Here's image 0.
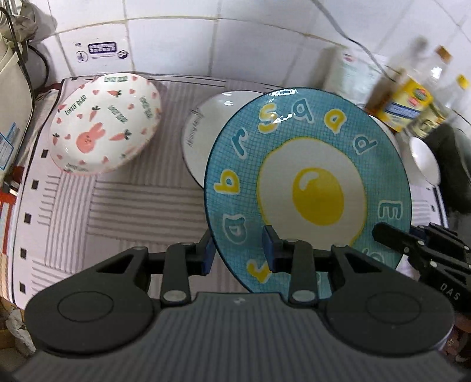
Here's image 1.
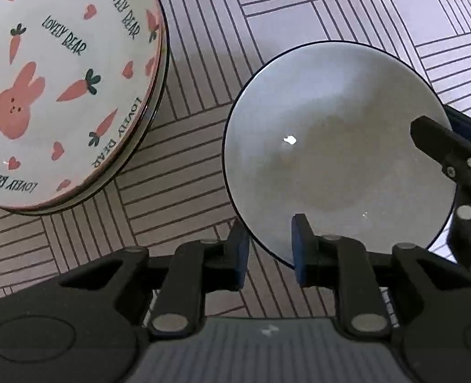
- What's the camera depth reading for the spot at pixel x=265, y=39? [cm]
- It's roughly 23.3 cm from the lens.
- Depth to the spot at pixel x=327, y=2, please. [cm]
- It's roughly 23.6 cm from the lens.
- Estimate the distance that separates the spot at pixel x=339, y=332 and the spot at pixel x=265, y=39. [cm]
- Close to 22.2 cm.
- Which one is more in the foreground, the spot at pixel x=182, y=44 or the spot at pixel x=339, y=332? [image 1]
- The spot at pixel x=339, y=332 is closest.
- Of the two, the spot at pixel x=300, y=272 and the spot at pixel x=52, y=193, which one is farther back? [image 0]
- The spot at pixel x=52, y=193 is the more distant one.
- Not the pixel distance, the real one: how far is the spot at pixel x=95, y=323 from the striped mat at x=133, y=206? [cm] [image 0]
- 27.2 cm
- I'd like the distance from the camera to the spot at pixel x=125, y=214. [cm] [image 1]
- I'd estimate 22.5 cm.
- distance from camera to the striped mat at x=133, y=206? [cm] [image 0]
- Its depth is about 29.0 cm.
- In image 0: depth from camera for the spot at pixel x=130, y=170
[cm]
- Close to 30.6 cm.
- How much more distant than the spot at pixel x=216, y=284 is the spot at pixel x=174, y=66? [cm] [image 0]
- 5.1 cm, approximately.
